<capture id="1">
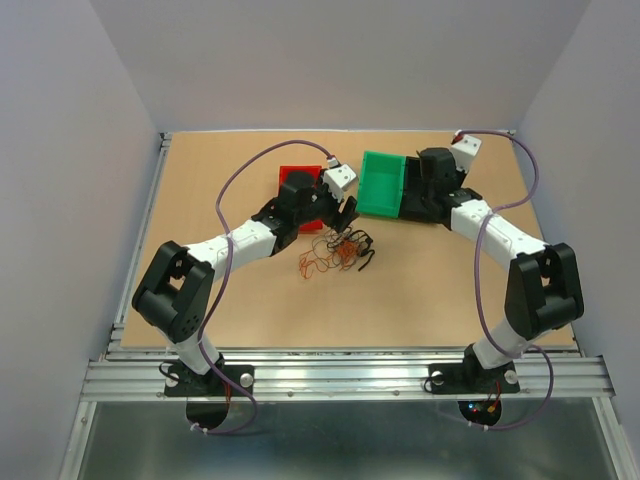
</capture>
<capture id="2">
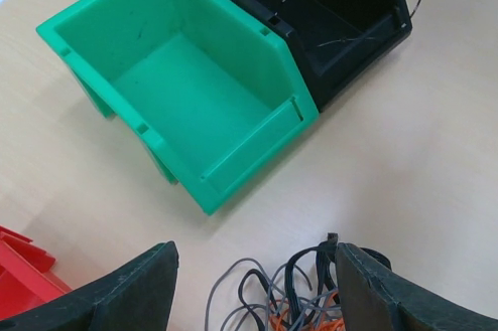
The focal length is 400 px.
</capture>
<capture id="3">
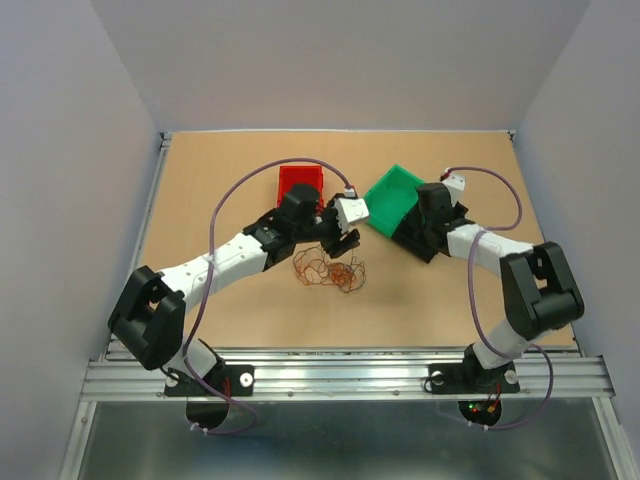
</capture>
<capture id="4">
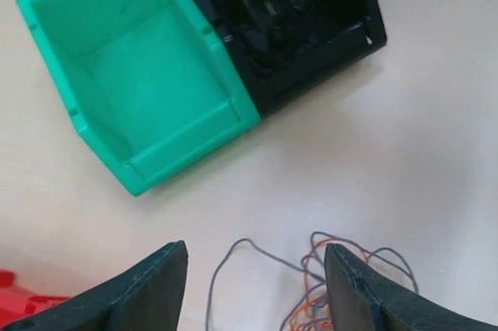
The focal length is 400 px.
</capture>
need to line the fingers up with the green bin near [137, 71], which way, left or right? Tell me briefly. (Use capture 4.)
Confirmed: left.

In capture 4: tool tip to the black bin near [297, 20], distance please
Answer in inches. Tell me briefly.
That's about 10.2 in.

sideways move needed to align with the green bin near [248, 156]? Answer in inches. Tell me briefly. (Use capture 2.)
It comes to 0.4 in left.

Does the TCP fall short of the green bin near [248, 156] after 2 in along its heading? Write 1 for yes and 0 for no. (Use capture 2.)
1

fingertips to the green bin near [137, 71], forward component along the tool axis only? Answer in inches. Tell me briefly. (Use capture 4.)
About 9.9 in along the axis.

